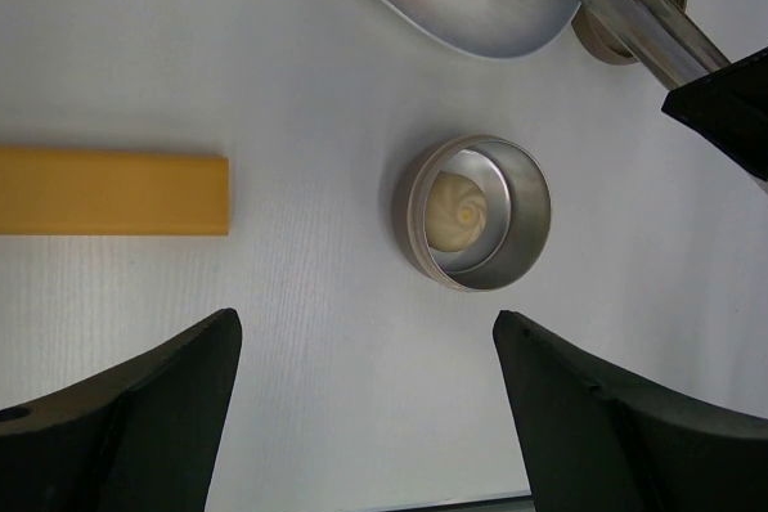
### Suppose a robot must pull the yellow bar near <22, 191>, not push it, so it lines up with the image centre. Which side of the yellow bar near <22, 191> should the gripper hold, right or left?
right

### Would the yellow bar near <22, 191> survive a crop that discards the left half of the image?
no

